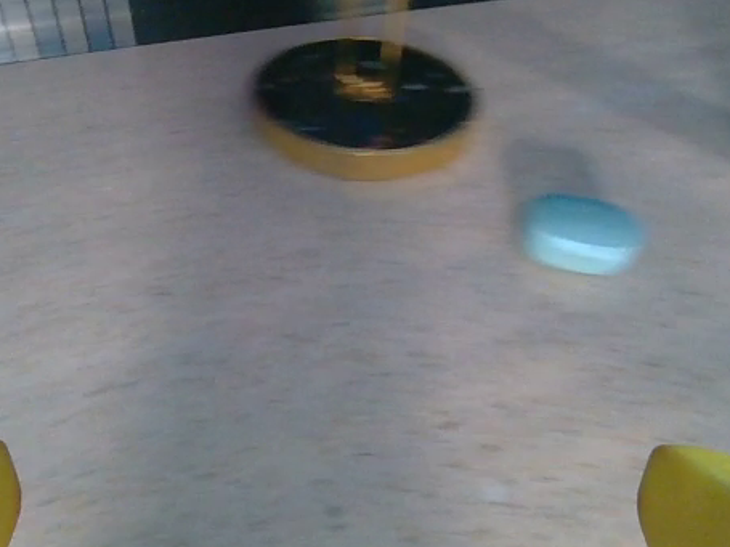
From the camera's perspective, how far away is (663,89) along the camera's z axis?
1.634 ft

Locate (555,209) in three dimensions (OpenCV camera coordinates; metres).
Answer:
(0.101, -0.034, 0.339)

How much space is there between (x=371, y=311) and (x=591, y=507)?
12.7cm

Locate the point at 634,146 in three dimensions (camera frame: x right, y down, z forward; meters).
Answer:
(0.183, -0.087, 0.436)

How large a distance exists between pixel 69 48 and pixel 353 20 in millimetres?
239

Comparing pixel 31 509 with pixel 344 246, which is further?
pixel 344 246

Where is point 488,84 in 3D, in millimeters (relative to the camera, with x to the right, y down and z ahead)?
(94, -146, 482)

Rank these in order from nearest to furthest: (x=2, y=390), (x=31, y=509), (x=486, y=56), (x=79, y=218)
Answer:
(x=31, y=509) < (x=2, y=390) < (x=79, y=218) < (x=486, y=56)

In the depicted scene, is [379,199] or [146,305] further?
[379,199]

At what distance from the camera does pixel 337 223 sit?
14.00 inches

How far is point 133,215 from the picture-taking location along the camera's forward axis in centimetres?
34.7

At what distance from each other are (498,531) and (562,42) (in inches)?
17.29

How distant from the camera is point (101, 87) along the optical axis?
0.437m

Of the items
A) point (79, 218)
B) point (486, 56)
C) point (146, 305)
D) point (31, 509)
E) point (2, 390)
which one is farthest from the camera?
point (486, 56)

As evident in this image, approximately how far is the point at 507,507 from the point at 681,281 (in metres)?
0.173

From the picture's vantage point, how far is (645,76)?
1.677ft

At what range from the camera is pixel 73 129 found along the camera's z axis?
40.0 centimetres

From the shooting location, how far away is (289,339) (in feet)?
0.972

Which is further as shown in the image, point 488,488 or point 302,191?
point 302,191

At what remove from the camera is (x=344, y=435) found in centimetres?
26.5

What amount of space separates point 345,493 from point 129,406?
0.099 m

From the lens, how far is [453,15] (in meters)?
0.566

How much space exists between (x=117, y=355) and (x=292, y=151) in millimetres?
169
